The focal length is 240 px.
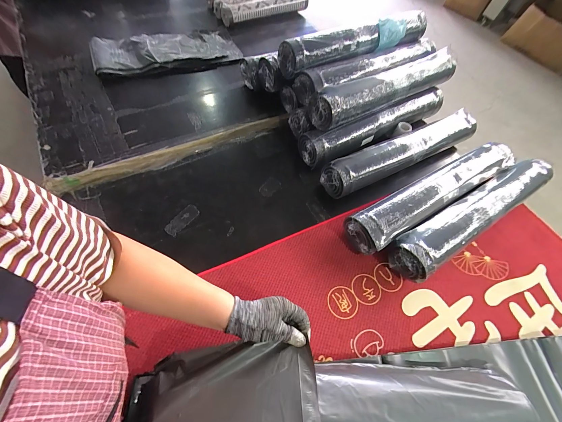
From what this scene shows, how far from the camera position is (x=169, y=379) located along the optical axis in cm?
37.8

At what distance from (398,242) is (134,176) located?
0.699 metres

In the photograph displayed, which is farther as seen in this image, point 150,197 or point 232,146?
point 232,146

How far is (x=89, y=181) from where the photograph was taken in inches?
24.74

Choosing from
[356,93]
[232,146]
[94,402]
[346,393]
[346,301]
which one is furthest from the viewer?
[232,146]

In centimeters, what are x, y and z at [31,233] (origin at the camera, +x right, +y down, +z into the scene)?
(-22.8, 2.1, 22.2)

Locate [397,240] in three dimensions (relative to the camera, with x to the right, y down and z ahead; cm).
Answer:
(26.7, 6.8, 55.5)

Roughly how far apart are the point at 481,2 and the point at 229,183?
258.7cm

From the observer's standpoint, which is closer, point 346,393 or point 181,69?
point 346,393

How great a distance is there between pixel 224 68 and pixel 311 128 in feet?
1.399

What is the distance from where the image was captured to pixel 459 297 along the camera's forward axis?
0.569 metres

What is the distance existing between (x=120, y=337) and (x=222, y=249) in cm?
30.1

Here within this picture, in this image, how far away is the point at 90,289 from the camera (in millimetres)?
297

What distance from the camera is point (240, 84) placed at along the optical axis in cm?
87.9

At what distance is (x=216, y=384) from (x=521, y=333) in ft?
2.123

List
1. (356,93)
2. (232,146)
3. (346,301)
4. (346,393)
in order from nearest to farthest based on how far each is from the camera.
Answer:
(346,393) < (346,301) < (356,93) < (232,146)

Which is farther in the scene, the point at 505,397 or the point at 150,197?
the point at 150,197

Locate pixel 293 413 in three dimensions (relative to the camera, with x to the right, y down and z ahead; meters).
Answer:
(0.017, 0.284, 0.340)

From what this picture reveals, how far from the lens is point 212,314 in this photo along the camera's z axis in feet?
1.221

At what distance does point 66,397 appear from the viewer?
219mm

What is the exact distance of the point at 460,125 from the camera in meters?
0.727

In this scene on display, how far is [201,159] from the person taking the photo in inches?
28.21

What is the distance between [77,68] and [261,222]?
0.840m
